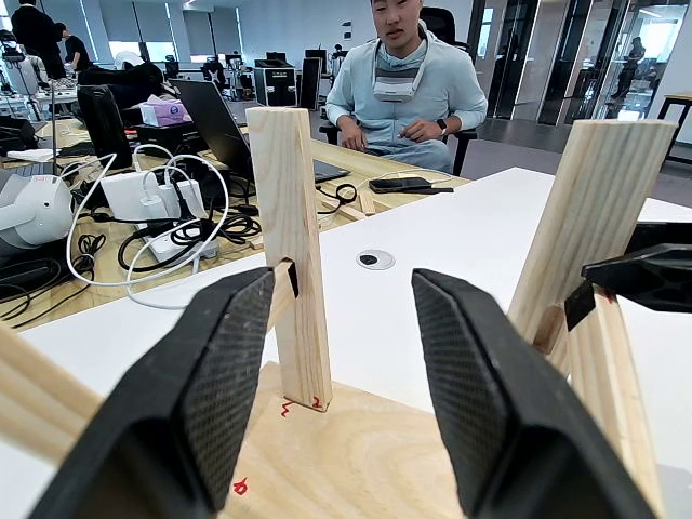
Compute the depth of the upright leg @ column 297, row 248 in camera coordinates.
0.17 meters
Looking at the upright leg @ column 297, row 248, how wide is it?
0.03 meters
